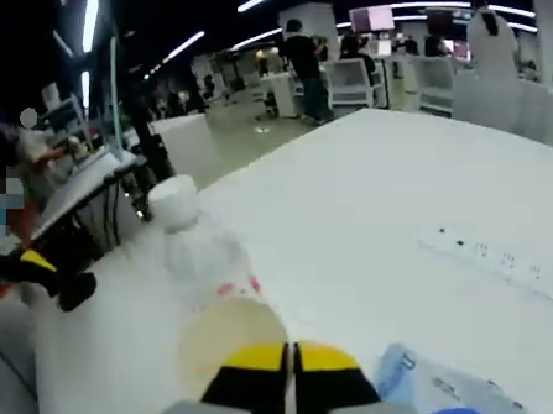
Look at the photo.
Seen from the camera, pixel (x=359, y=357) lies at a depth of 8 inches.
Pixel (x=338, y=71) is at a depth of 95 inches.
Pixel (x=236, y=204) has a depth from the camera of 19 inches.
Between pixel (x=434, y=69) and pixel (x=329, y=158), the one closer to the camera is pixel (x=329, y=158).
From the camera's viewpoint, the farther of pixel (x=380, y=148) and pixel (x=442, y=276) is pixel (x=380, y=148).
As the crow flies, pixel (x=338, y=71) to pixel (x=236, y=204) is 98 inches.
